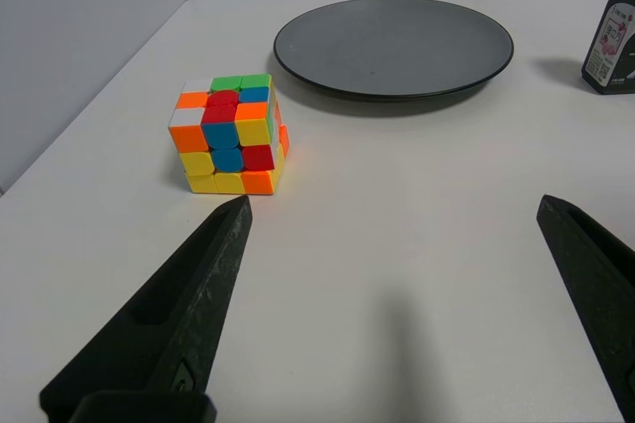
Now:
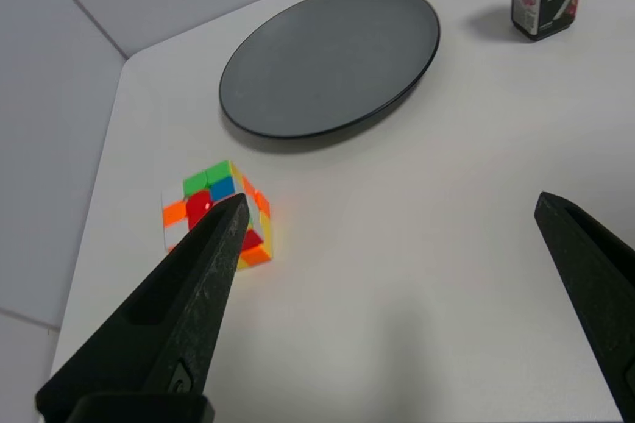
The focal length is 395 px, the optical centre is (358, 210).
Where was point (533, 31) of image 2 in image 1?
[603, 83]
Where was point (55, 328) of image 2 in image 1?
[0, 189]
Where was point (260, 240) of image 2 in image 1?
[271, 166]
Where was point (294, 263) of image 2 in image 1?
[295, 205]
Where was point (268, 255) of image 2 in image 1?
[272, 188]
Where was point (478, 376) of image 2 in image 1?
[471, 377]
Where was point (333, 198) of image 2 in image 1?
[358, 160]
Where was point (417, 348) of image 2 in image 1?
[408, 326]
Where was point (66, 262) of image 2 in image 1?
[48, 132]
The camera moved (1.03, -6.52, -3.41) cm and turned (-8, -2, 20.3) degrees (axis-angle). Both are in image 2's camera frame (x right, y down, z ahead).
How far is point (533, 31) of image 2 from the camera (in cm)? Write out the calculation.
Match in image 1: (603, 83)
Lens distortion: small
Corrected for the turn = (603, 83) rotated by (8, 2, -20.3) degrees = (566, -73)
Shift in y = -73 - 31 = -104 px
Pixels from centre = -73 - 210 = -283 px
Depth = (focal length · move down - pixels from centre · move ahead) / shift = (395 · (-6.52) - (-283) · (-3.41)) / (-104) = (-2575.4 - 965.03) / (-104) = -3540.43 / (-104) = 34.0 cm
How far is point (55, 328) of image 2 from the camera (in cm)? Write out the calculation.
Match in image 1: (0, 189)
Lens distortion: small
Corrected for the turn = (0, 189) rotated by (8, 2, -20.3) degrees = (31, 256)
Shift in y = 256 - 328 = -72 px
Pixels from centre = 256 - 210 = 46 px
Depth = (focal length · move down - pixels from centre · move ahead) / shift = (395 · (-6.52) - 46 · (-3.41)) / (-72) = (-2575.4 - (-156.86)) / (-72) = -2418.54 / (-72) = 33.6 cm
